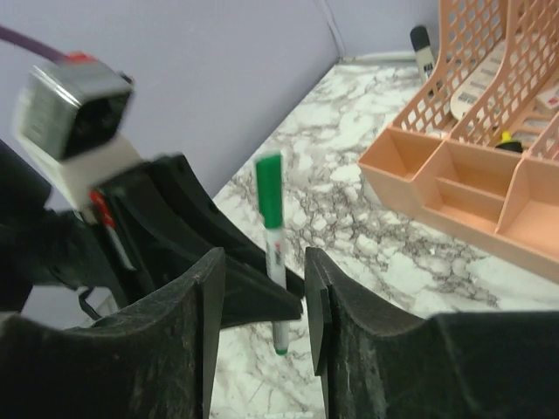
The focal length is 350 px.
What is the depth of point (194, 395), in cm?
8.8
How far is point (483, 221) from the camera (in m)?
0.371
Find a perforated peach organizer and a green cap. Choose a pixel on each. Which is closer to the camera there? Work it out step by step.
Perforated peach organizer: pixel (492, 196), depth ≈ 33.1 cm
Green cap: pixel (268, 166), depth ≈ 17.1 cm
Comparison: 17.1 < 33.1
Closer: green cap
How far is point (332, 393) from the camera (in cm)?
8.2
